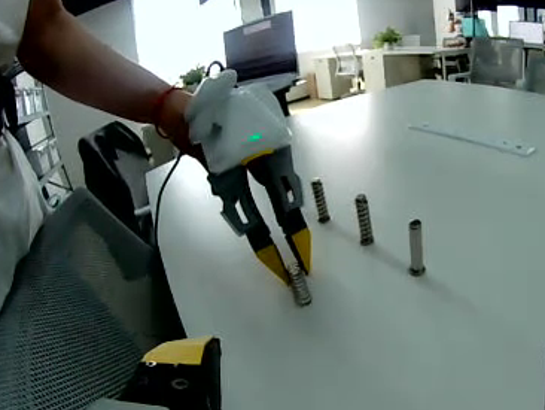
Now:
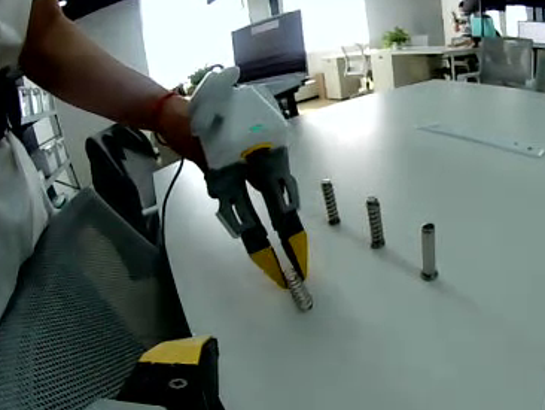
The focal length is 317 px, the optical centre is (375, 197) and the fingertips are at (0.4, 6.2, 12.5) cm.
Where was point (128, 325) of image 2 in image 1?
[123, 325]
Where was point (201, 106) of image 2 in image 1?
[200, 113]
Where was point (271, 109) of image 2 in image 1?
[269, 113]
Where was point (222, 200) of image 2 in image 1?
[225, 199]
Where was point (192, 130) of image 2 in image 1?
[192, 137]
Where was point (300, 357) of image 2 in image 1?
[293, 351]
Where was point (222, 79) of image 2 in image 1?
[221, 83]
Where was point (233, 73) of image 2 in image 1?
[230, 76]
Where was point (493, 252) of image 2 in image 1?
[483, 249]
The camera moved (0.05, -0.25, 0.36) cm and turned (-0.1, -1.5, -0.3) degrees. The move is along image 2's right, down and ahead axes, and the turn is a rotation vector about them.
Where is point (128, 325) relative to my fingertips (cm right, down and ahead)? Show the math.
Same point in image 1: (123, 325)
Lens distortion: too large to triangulate
Depth by eye ~ 21.7 cm
Right of the camera ~ -23.8 cm
Down from the camera ~ 12.3 cm
Offset = (right, down, depth) - fingertips = (-23.8, 12.3, 21.7) - (0.4, 6.2, 12.5) = (-24.2, 6.1, 9.2) cm
Between the fingers? no
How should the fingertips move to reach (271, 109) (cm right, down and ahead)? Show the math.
Same point in image 1: (269, 113)
Lens distortion: small
With the camera's turn undone = (269, 113) rotated by (0.1, 1.5, 0.3) degrees = (279, 113)
Disparity in x = 279 - 271 = 8 px, too small to triangulate
Depth by eye ~ 23.6 cm
Right of the camera ~ -8.3 cm
Down from the camera ~ -7.0 cm
Offset = (right, down, depth) - fingertips = (-8.3, -7.0, 23.6) - (0.4, 6.2, 12.5) = (-8.7, -13.2, 11.1) cm
Between the fingers? no
